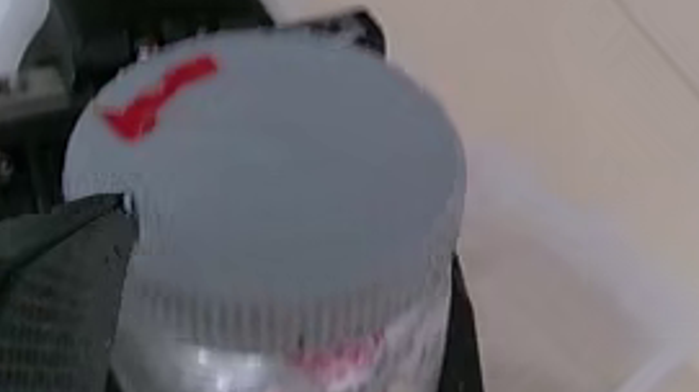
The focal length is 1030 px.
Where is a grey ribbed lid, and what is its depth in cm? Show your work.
Position in the image: (295, 176)
Edge pixels: (65, 192), (462, 192)
Size in the image = 462 - 65 = 397 px
Real size ≈ 4.8 cm
Distance from the camera = focal length · real size / size in the image = 1030 · 4.8 / 397 = 12.5 cm
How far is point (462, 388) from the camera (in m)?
0.17
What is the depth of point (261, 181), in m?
0.12
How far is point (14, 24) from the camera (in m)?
0.20
